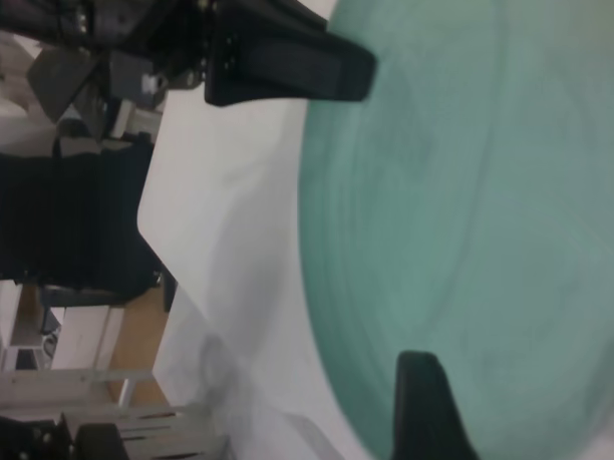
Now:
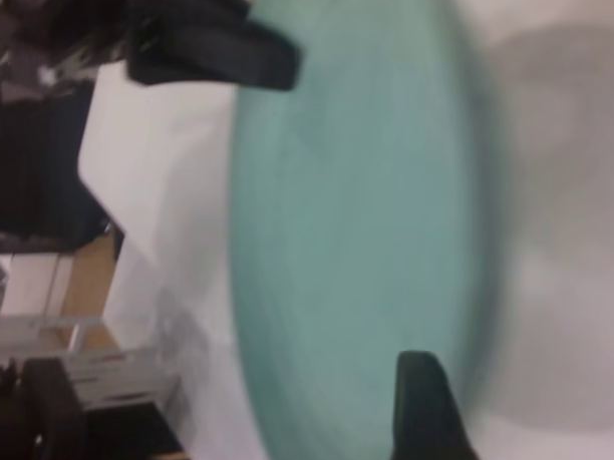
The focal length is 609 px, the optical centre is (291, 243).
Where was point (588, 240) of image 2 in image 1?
out of view
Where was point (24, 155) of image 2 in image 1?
[81, 210]
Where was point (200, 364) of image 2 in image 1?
[250, 423]
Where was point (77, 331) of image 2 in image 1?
[127, 385]
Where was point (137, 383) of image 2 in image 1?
[186, 442]
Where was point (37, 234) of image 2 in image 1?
[91, 287]
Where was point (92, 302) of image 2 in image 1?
[142, 355]
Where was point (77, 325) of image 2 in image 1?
[127, 379]
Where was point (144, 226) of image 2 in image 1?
[201, 282]
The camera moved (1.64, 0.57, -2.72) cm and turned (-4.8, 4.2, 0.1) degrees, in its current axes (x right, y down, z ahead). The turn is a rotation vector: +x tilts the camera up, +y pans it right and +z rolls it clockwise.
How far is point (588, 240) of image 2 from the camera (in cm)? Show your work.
Match in image 1: out of view, so can't triangulate
Depth: about 29.6 cm
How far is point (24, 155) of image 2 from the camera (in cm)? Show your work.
Match in image 1: (81, 210)
Lens distortion: small
Corrected for the turn = (81, 210) rotated by (4.8, -4.2, -0.1) degrees = (28, 157)
Parallax in x = 28 - 24 = 4 px, too small to triangulate
Depth: about 142.8 cm
